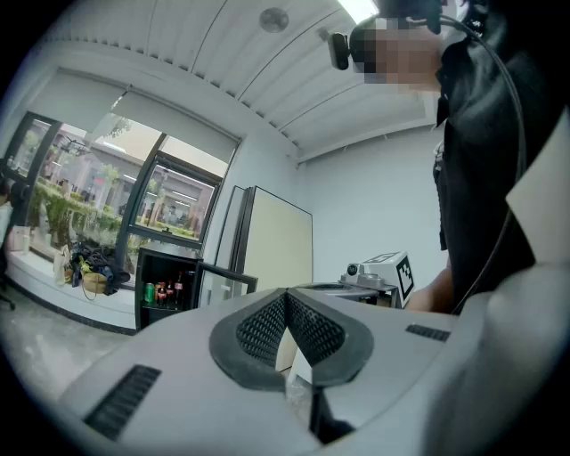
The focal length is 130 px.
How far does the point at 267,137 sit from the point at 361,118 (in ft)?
4.187

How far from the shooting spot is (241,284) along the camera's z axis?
666 millimetres

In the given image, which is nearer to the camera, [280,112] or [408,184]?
[408,184]

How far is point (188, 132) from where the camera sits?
3.978 ft

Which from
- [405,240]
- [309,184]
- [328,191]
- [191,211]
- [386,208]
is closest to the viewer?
[405,240]

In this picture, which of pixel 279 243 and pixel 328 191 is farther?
pixel 328 191

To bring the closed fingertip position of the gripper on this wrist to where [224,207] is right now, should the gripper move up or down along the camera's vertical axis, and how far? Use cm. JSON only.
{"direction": "up", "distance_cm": 25.1}

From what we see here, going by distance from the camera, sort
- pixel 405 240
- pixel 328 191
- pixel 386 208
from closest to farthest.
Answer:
1. pixel 405 240
2. pixel 386 208
3. pixel 328 191

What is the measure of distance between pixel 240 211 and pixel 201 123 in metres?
1.317

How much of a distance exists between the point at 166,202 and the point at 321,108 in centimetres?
211.4

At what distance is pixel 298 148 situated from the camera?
82.93 inches

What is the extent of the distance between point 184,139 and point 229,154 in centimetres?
59.7

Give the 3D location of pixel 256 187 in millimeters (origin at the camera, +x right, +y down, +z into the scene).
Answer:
(-296, -370, 1271)

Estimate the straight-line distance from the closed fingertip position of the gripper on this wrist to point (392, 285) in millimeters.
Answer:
138

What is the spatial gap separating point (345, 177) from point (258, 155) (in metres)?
1.179

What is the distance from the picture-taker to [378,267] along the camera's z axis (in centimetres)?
16.5

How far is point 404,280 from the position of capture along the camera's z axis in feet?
0.468

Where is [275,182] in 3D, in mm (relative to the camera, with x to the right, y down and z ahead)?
(-153, -616, 1860)

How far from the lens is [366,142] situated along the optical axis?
1472 mm

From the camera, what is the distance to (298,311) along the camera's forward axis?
86mm

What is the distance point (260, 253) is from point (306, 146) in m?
1.862

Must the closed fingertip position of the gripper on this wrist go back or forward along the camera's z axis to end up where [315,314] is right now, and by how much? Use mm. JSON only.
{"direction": "back", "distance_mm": 38}

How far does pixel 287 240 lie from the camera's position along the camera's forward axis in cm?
140.1

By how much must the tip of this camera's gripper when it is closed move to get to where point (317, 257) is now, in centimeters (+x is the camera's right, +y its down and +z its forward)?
(37.2, 34.6, 148.3)

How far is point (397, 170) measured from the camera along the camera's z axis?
114.8 cm

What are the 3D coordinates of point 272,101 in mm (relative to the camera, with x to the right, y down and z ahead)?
(-168, -1554, 1336)
